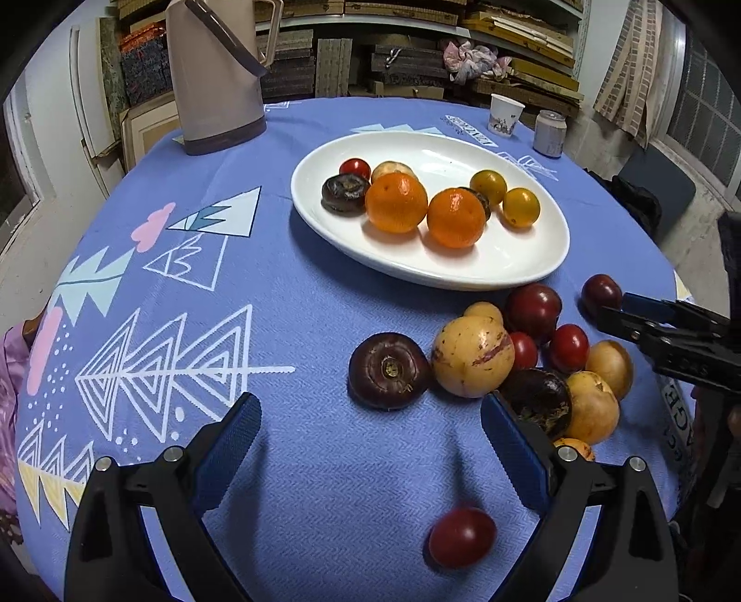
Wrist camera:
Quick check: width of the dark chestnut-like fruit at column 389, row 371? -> I'd put it at 4.3 centimeters.
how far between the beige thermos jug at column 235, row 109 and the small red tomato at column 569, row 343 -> Around 51.8 centimeters, point to point.
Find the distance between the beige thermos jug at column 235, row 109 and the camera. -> I'd estimate 32.7 centimeters.
